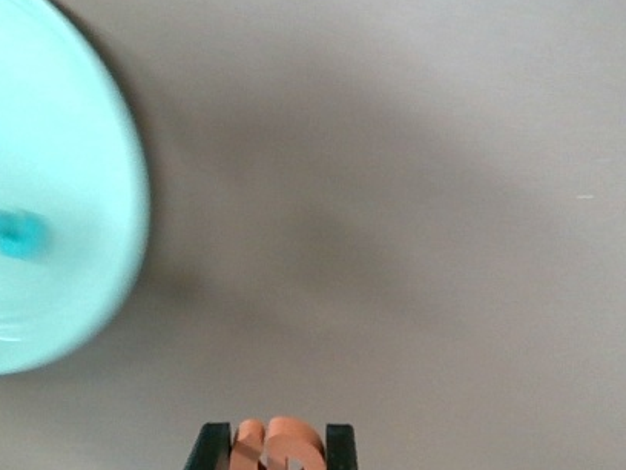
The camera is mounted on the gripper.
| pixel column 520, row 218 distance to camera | 27 centimeters. |
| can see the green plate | YES. |
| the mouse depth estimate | Not in this picture. |
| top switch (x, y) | Not in this picture. |
